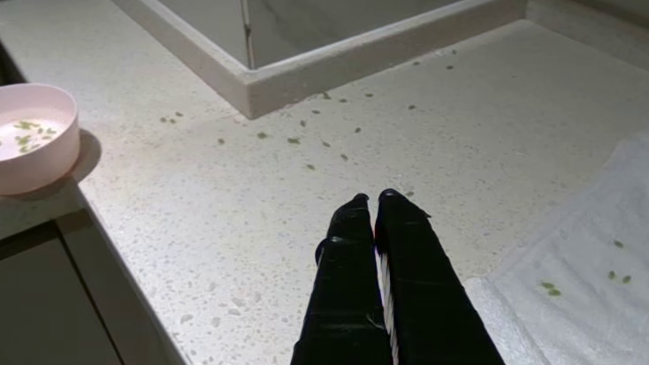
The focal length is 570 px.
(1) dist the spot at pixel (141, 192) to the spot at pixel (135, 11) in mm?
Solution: 361
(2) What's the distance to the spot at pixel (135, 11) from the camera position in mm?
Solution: 769
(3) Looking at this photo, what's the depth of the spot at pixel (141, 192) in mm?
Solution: 504
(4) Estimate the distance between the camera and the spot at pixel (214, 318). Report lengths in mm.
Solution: 391
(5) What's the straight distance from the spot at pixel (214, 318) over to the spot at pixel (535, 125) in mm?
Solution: 366
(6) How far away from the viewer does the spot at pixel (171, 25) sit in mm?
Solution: 683
